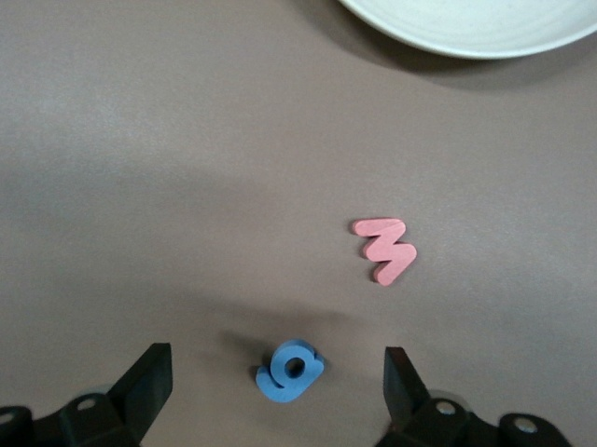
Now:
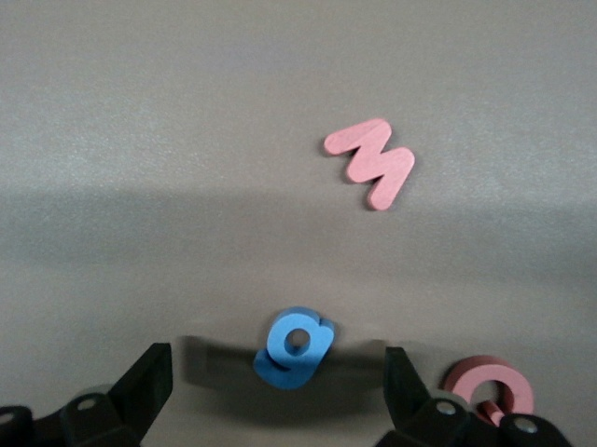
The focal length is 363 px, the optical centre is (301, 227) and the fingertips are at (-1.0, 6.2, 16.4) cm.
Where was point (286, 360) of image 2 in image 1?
[282, 380]
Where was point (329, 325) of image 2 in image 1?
[321, 360]
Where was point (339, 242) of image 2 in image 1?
[344, 299]
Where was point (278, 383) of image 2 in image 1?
[272, 395]
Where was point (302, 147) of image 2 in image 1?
[337, 223]
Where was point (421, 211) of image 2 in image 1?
[410, 292]
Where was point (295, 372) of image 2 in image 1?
[287, 390]
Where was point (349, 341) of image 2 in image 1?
[333, 375]
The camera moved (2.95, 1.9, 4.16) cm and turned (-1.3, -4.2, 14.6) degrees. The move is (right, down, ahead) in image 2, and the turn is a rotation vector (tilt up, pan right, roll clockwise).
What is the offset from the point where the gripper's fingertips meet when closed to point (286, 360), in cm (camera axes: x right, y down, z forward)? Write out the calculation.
Match in image 1: (282, 380)
Lens distortion: small
With the camera's turn undone = (282, 380) rotated by (1.3, 4.2, -14.6) degrees = (346, 367)
Shift in x = 346 - 286 = 60 px
Pixels from centre = 346 - 301 = 45 px
Depth = (focal length * move right - pixels from centre * move ahead) / shift = (363 * 2.95 - 45 * 4.16) / 60 = (1070.85 - 187.2) / 60 = 883.65 / 60 = 14.7 cm
Right of the camera = (x - centre x) * depth / focal length = (286 - 301) * 14.7 / 363 = -0.6 cm
Down from the camera = (y - centre y) * depth / focal length = (360 - 227) * 14.7 / 363 = 5.4 cm
From the fingertips = (right, down, depth) - fingertips = (-0.6, 5.4, 14.7) - (-1.0, 6.2, 16.4) = (0.4, -0.8, -1.7) cm
Between the fingers? yes
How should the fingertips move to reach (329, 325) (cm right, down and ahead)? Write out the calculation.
Match in image 1: (321, 360)
Lens distortion: small
With the camera's turn undone = (321, 360) rotated by (1.3, 4.2, -14.6) degrees = (379, 339)
Shift in x = 379 - 329 = 50 px
Pixels from centre = 379 - 301 = 78 px
Depth = (focal length * move right - pixels from centre * move ahead) / shift = (363 * 2.95 - 78 * 4.16) / 50 = (1070.85 - 324.48) / 50 = 746.37 / 50 = 14.9 cm
Right of the camera = (x - centre x) * depth / focal length = (329 - 301) * 14.9 / 363 = 1.1 cm
Down from the camera = (y - centre y) * depth / focal length = (325 - 227) * 14.9 / 363 = 4.0 cm
From the fingertips = (right, down, depth) - fingertips = (1.1, 4.0, 14.9) - (-1.0, 6.2, 16.4) = (2.1, -2.2, -1.5) cm
Between the fingers? no
